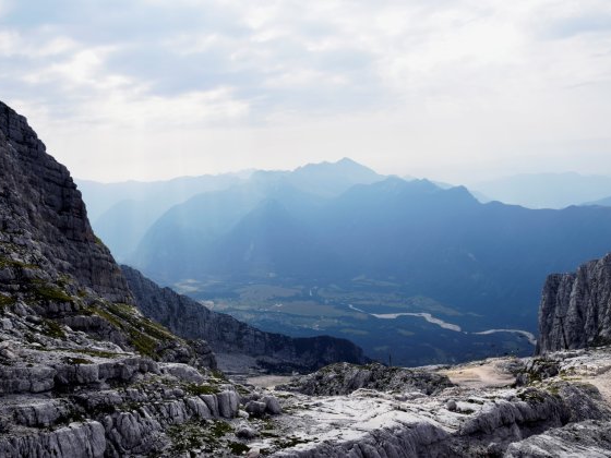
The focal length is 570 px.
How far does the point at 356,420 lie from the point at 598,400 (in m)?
41.5

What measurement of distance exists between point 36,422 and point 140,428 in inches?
324

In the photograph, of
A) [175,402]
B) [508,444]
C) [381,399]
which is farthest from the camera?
[381,399]

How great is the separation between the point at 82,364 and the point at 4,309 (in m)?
24.2

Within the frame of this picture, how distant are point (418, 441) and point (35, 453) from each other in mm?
35244

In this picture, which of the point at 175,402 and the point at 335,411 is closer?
the point at 175,402

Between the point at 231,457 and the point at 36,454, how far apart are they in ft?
48.0

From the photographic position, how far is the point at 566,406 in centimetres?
7274

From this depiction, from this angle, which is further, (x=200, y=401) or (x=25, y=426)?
(x=200, y=401)

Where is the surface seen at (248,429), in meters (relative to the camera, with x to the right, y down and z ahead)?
(-5.16, 18.05, 51.14)

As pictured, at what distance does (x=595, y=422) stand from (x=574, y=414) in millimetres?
7192

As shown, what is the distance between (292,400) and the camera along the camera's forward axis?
70.5m

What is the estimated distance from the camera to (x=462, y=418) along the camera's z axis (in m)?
64.0

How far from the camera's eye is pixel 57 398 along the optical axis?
148ft

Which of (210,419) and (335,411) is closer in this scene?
(210,419)

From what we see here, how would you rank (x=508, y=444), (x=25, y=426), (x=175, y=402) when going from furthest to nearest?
1. (x=508, y=444)
2. (x=175, y=402)
3. (x=25, y=426)

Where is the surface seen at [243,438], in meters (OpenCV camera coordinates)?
(-5.46, 18.61, 50.27)

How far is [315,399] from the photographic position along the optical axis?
239ft

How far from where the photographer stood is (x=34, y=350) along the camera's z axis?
52.3 metres

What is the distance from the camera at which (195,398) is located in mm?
54277

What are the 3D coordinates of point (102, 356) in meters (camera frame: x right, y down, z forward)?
(-20.11, 12.55, 56.22)

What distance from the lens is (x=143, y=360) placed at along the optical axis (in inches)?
2267

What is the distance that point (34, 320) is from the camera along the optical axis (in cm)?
7034
